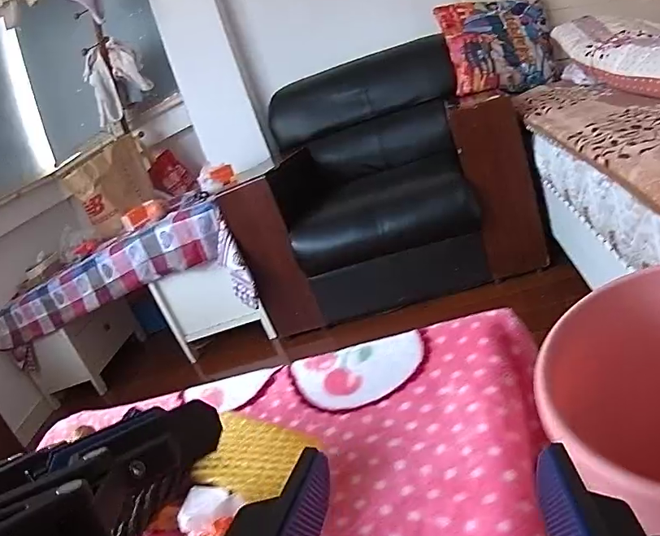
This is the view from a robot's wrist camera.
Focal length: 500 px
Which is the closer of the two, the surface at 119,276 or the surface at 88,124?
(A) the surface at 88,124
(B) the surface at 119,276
B
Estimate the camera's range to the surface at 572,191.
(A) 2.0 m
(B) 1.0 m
B
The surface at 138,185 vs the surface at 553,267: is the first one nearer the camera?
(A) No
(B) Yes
A
